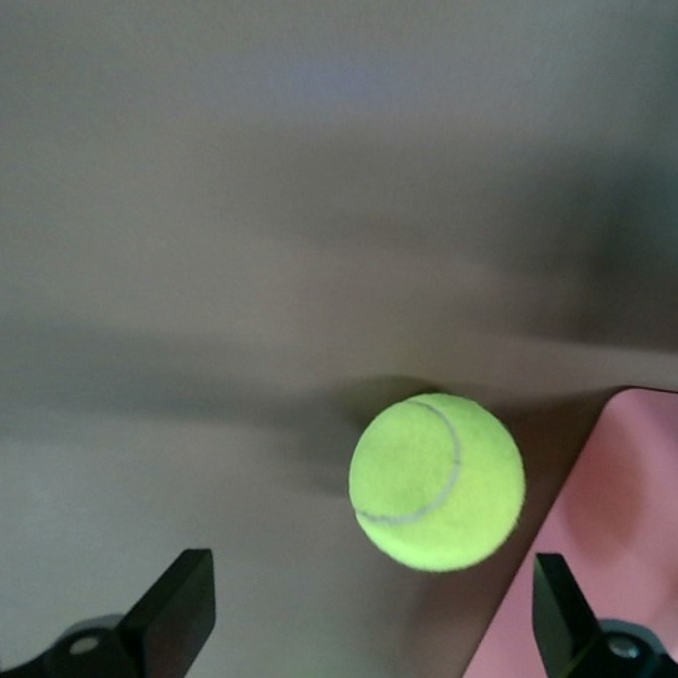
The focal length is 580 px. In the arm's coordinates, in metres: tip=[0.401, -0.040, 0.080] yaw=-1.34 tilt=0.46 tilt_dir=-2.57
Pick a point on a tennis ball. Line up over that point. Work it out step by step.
Tennis ball: pixel (437, 482)
Spot straight below the gripper: (360, 442)
Offset right in the picture ≈ 0.024 m
Offset up in the picture ≈ -0.002 m
Picture right, in the arm's axes = (cos(yaw), sin(yaw)) = (cos(-1.34), sin(-1.34)) = (0.229, -0.973)
Picture up, in the arm's axes = (-sin(yaw), cos(yaw)) = (0.973, 0.229)
Move = offset right * picture right + offset up * picture up = 0.024 * (0.229, -0.973) + (-0.002) * (0.973, 0.229) = (0.004, -0.024) m
Target = tip + move = (0.401, -0.040) + (0.004, -0.024) = (0.405, -0.064) m
Length of the move = sqrt(0.004^2 + (-0.024)^2) = 0.024 m
Lined up before moving (within 0.02 m)? 0.024 >= 0.02, so no
